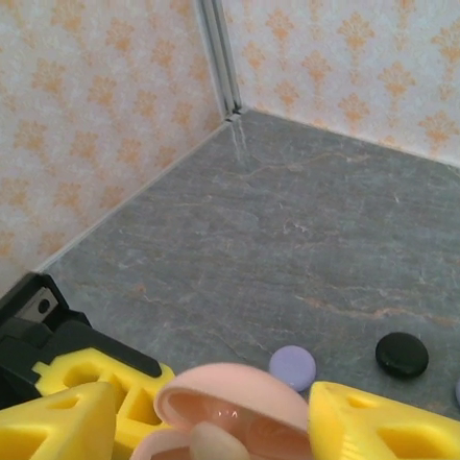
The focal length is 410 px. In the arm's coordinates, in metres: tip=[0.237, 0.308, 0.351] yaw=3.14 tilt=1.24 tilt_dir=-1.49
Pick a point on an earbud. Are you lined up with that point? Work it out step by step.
Earbud: pixel (217, 459)
Going straight down, the gripper lands at: (224, 421)
Gap right in the image: about -0.003 m
Gap up in the image: about -0.008 m
Image right, in the arm's axes = (cos(yaw), sin(yaw)) = (cos(3.14), sin(3.14)) = (-1.000, 0.002)
Image up, in the arm's axes = (-sin(yaw), cos(yaw)) = (-0.002, -1.000)
Move = gap right * image right + gap up * image up = -0.003 * (-1.000, 0.002) + (-0.008) * (-0.002, -1.000) = (0.003, 0.008) m
Goal = tip + move = (0.237, 0.308) + (0.003, 0.008) = (0.240, 0.316) m
Length of the move = sqrt(0.003^2 + 0.008^2) = 0.009 m
Lined up (within 0.02 m)? 0.009 < 0.02, so yes
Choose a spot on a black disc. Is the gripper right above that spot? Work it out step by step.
Black disc: pixel (402, 355)
Going straight down, the gripper lands at: (224, 421)
Gap right in the image: about 0.120 m
Gap up in the image: about 0.167 m
Image right, in the arm's axes = (cos(yaw), sin(yaw)) = (cos(3.14), sin(3.14)) = (-1.000, 0.002)
Image up, in the arm's axes = (-sin(yaw), cos(yaw)) = (-0.002, -1.000)
Move = gap right * image right + gap up * image up = 0.120 * (-1.000, 0.002) + 0.167 * (-0.002, -1.000) = (-0.120, -0.167) m
Goal = tip + move = (0.237, 0.308) + (-0.120, -0.167) = (0.117, 0.141) m
Length of the move = sqrt((-0.120)^2 + (-0.167)^2) = 0.206 m
Lined up (within 0.02 m)? 0.206 >= 0.02, so no
